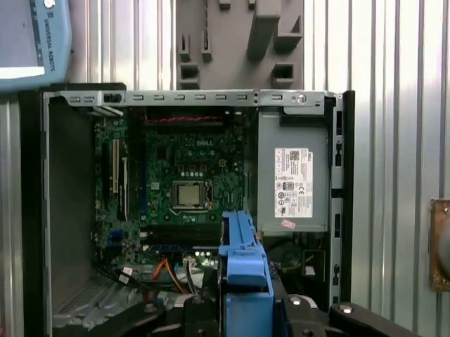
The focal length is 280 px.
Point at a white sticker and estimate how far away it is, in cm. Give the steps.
Pixel: (292, 161)
Opposite edges: (293, 148), (293, 217)
Apparent size = 217 - 148 = 69 px
Actual size ≈ 7.7 cm
Depth = focal length × actual size / apparent size = 280 × 7.7 / 69 = 31.2 cm
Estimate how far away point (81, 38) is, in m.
0.463
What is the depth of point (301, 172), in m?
0.310
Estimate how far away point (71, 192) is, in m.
0.370
